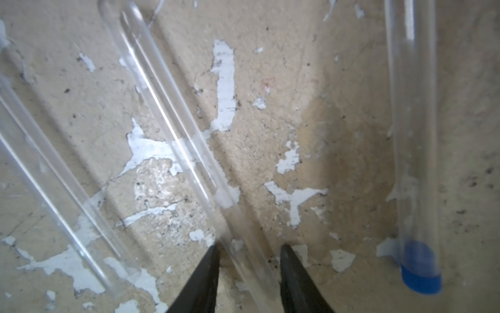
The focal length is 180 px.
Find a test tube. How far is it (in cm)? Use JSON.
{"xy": [410, 15], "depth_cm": 7.4}
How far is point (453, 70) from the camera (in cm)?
7.9
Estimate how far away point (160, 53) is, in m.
0.076
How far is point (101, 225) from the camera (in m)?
0.092
